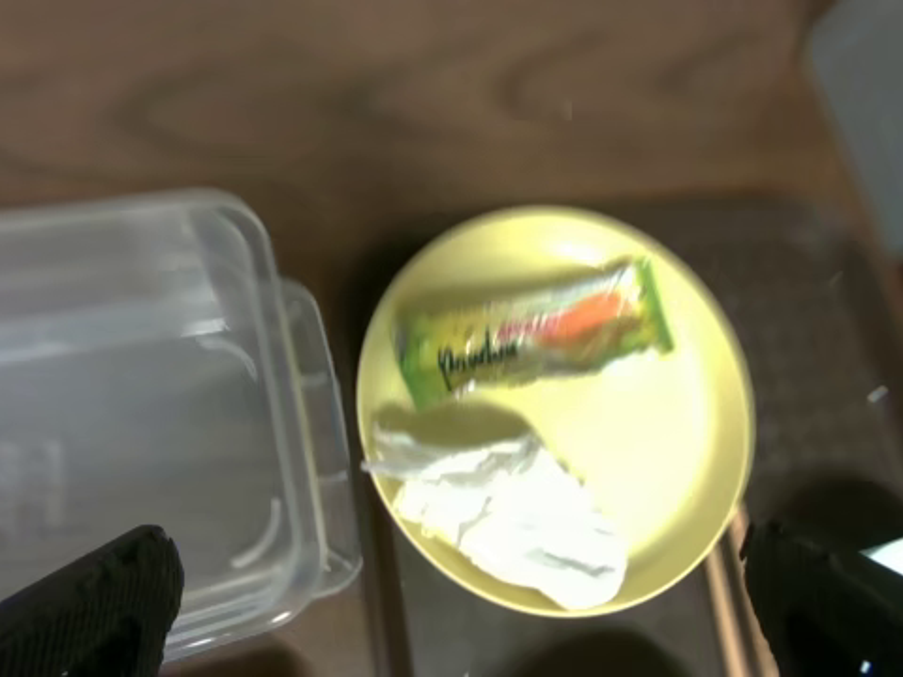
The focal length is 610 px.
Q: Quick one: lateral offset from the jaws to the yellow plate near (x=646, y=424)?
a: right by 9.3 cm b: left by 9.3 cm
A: a
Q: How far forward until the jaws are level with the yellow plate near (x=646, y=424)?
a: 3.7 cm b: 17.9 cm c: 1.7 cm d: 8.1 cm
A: b
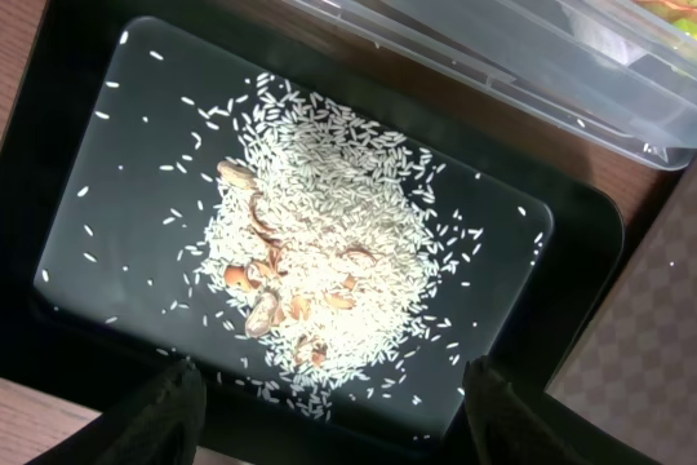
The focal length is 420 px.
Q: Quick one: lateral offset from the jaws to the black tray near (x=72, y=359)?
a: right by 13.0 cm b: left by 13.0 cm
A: b
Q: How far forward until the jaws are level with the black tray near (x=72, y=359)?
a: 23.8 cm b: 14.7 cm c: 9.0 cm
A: c
